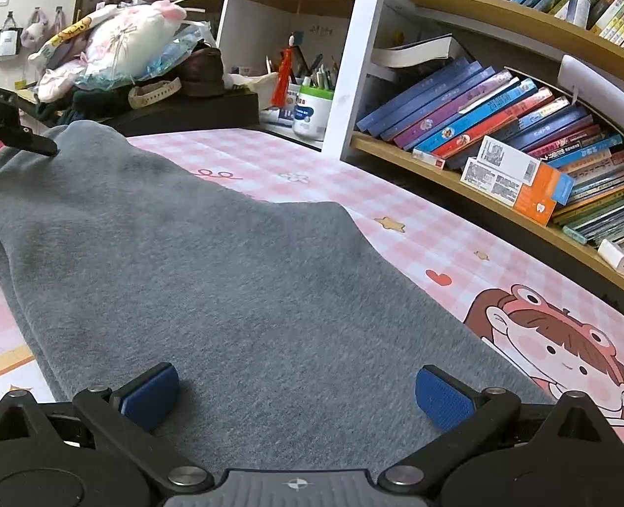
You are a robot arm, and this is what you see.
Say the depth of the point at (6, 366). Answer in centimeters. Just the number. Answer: 12.7
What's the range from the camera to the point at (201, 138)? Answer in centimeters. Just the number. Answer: 54.5
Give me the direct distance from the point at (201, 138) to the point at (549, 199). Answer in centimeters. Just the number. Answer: 52.1
